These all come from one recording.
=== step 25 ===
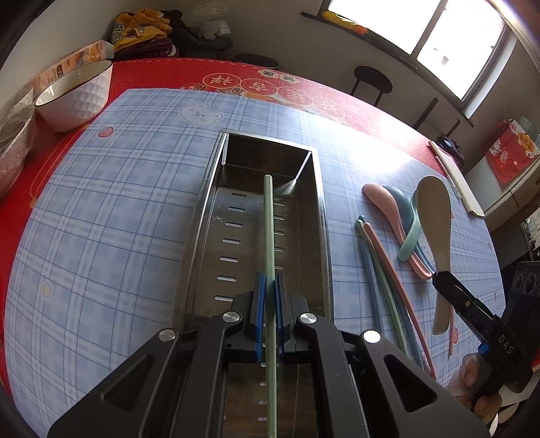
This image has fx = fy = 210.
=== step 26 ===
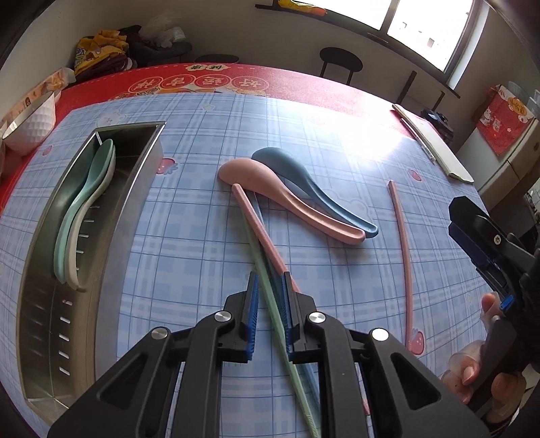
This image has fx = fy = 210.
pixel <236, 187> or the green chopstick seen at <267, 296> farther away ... Pixel <236, 187>.
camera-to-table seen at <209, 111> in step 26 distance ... 25.0 centimetres.
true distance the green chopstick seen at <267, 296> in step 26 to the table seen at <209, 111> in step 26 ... 24.8 centimetres.
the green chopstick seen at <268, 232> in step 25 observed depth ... 12.9 centimetres.
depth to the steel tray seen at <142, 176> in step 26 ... 14.3 centimetres.
